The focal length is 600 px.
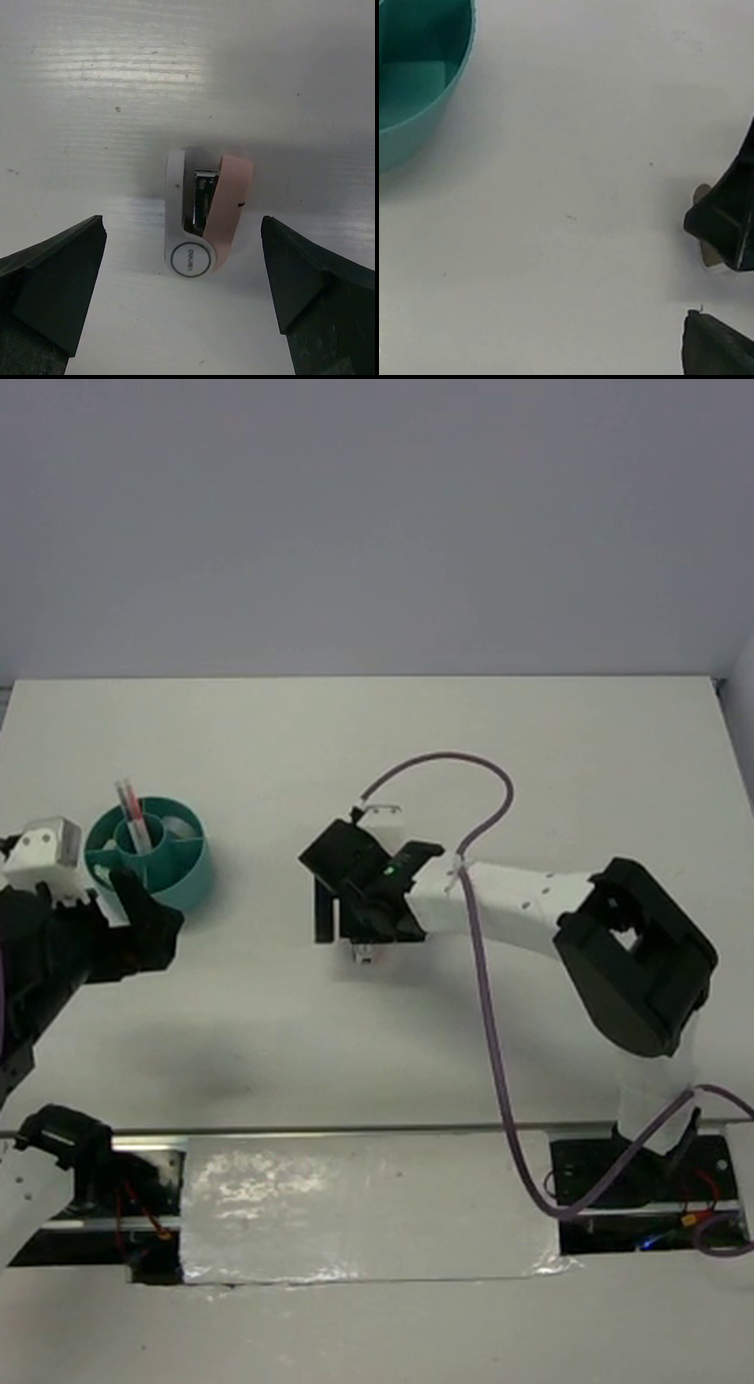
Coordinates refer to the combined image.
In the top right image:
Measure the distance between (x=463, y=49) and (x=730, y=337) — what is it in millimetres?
238

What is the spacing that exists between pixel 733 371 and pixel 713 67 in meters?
0.410

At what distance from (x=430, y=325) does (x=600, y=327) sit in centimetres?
11.2

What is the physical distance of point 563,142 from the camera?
419 mm

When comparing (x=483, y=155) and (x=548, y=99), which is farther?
(x=548, y=99)

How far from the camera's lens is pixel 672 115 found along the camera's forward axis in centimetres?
46.0

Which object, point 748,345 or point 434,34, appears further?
point 434,34

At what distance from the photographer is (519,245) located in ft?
1.264

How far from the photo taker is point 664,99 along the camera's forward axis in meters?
0.461

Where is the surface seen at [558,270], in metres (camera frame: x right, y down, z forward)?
(-0.006, 0.055, 0.389)

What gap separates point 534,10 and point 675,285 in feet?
0.723

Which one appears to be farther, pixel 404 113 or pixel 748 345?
pixel 404 113

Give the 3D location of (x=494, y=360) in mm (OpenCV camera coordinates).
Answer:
(-44, 106, 357)

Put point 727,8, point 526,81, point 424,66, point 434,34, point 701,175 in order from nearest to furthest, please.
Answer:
1. point 434,34
2. point 424,66
3. point 526,81
4. point 701,175
5. point 727,8

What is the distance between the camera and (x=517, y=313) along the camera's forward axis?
0.371 metres

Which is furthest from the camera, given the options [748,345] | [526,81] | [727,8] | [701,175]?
[727,8]

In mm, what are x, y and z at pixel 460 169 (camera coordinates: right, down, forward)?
(-68, -11, 386)

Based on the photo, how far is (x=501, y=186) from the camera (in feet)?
1.288

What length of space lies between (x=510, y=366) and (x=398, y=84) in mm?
183

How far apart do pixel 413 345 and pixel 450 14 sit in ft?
0.614

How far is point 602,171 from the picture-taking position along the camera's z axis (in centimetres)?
42.3

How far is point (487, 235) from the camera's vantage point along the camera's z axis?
0.380 m

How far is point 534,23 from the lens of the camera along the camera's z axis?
0.439 metres
